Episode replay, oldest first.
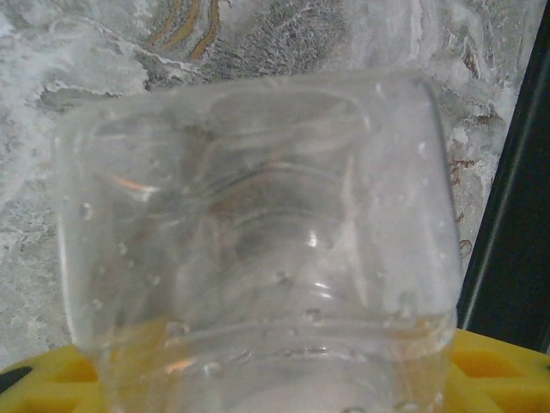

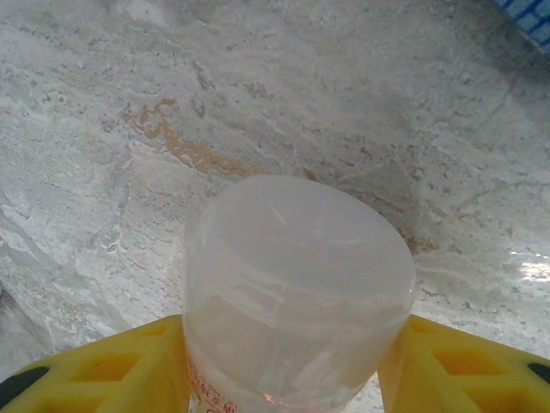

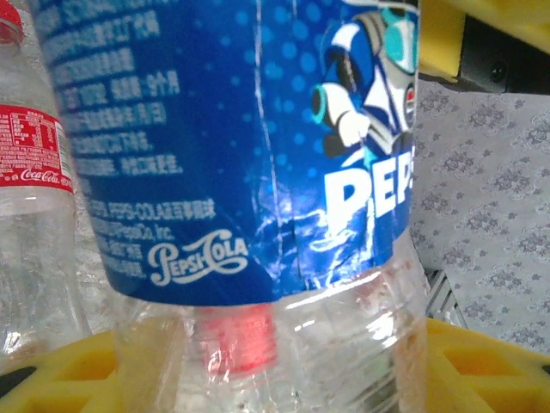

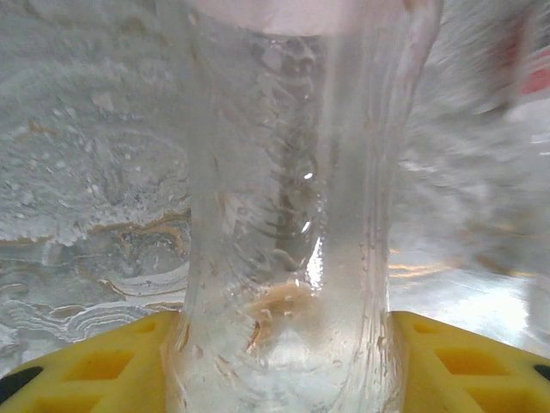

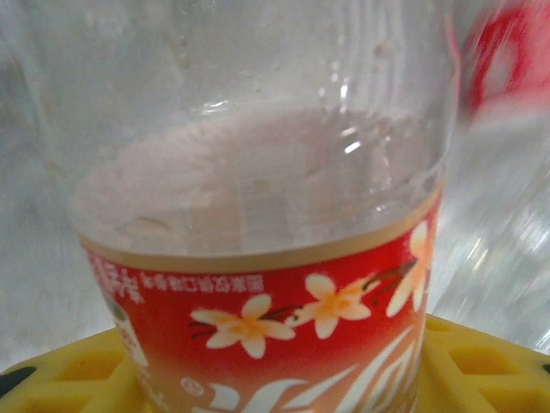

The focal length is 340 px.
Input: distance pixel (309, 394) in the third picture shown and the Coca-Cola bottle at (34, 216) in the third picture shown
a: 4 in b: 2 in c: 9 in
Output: c
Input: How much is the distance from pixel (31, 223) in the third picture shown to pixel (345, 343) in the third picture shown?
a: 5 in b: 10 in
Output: b
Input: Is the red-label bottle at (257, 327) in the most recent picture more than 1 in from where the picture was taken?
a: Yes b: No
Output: a
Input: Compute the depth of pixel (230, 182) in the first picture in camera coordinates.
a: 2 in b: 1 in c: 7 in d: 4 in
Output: d
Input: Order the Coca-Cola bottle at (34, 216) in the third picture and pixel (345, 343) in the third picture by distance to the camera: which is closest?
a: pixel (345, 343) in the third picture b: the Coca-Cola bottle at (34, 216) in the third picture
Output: a
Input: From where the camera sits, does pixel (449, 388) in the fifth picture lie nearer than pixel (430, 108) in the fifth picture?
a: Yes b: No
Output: a
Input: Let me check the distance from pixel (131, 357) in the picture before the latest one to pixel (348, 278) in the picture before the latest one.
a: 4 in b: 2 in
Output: a
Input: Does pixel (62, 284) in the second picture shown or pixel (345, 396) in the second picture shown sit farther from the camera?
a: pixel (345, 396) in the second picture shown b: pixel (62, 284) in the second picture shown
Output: b
